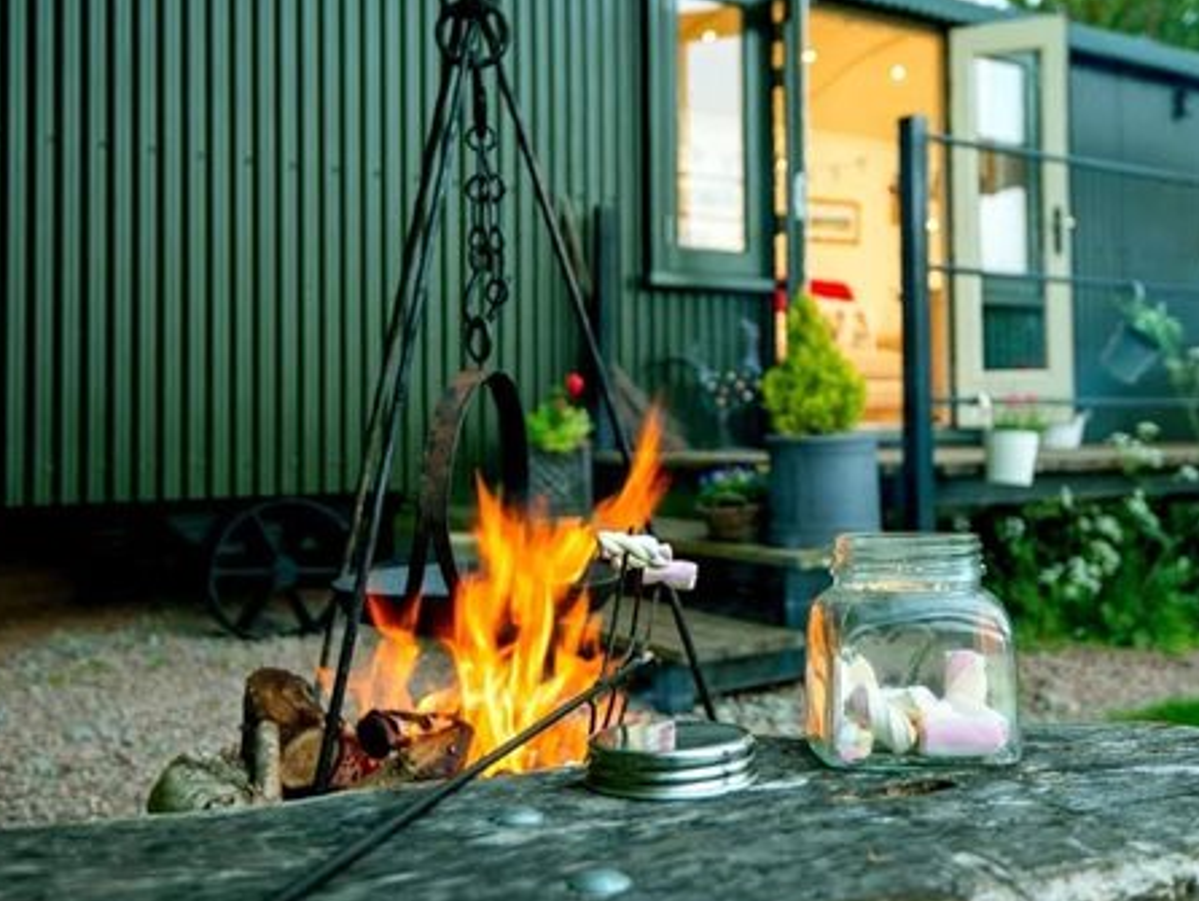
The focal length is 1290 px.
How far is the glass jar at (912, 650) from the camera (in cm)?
144.4
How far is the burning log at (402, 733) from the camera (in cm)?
203.1
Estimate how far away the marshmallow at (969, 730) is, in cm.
141.0
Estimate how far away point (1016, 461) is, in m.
4.51
